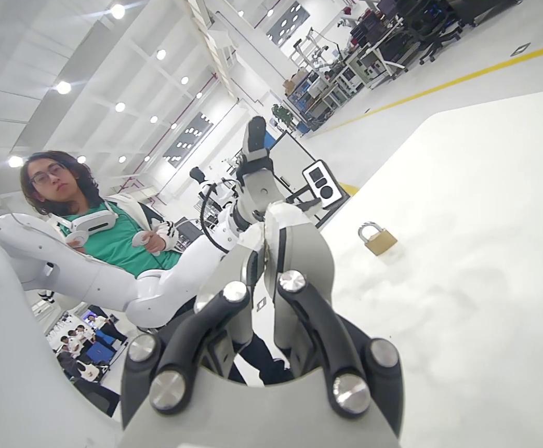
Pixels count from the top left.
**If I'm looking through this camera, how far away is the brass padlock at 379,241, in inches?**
17.8 inches.

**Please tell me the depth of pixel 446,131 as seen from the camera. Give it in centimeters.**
54.7 centimeters.

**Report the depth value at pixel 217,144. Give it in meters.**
5.793 meters.

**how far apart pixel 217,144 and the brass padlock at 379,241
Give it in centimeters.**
587.6 centimeters.

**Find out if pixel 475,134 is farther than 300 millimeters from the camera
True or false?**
True.

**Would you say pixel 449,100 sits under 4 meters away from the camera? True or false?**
True.

